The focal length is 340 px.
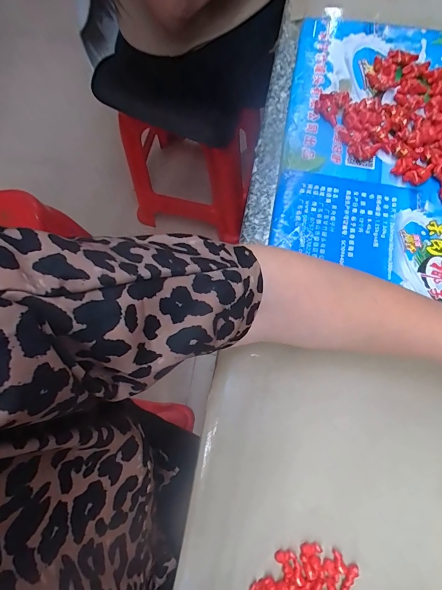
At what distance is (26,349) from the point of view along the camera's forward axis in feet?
0.447

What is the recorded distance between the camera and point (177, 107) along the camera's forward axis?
2.584 ft

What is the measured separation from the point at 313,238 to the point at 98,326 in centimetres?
27.2

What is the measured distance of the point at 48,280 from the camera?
16.4 cm

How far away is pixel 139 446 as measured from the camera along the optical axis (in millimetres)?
244

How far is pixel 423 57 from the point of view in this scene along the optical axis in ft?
1.495

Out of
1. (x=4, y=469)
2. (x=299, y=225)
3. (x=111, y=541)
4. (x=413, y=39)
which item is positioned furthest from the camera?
(x=413, y=39)

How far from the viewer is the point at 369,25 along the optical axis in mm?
483

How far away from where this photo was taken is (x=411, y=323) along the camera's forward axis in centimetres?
24.9

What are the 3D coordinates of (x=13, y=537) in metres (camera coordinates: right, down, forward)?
(-0.103, 0.122, 0.166)

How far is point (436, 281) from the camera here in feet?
1.151

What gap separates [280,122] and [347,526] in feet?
1.498

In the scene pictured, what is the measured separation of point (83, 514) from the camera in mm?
206

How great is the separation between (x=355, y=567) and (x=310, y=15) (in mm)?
660

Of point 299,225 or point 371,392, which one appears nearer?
point 371,392

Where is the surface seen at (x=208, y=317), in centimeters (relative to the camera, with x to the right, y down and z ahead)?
(-0.7, 1.6, 21.3)

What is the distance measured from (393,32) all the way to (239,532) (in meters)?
0.634

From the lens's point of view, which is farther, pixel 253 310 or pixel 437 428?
pixel 437 428

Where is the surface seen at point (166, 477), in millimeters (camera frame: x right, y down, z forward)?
(-66, 226, 402)

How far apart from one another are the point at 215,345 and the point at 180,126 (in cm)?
73.5

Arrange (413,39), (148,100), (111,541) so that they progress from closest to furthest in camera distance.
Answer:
(111,541), (413,39), (148,100)

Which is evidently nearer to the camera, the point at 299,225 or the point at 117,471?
the point at 117,471

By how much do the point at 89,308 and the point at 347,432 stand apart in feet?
0.845
